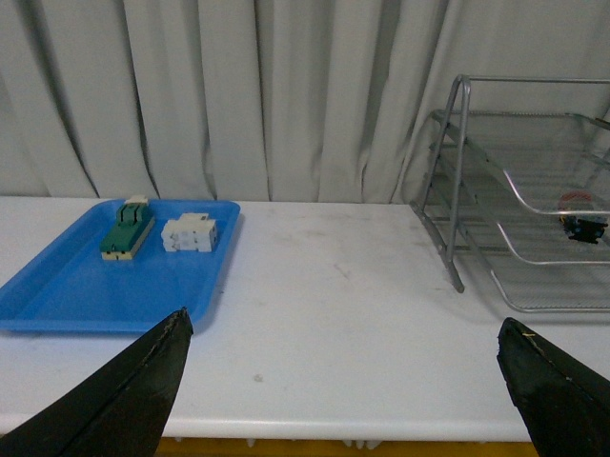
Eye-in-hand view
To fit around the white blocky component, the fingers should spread 8.3 cm.
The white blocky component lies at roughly 58.3 cm from the camera.
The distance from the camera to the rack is 52.2 cm.
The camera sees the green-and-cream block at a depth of 59.2 cm.
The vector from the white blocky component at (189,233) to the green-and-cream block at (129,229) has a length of 9.8 cm.
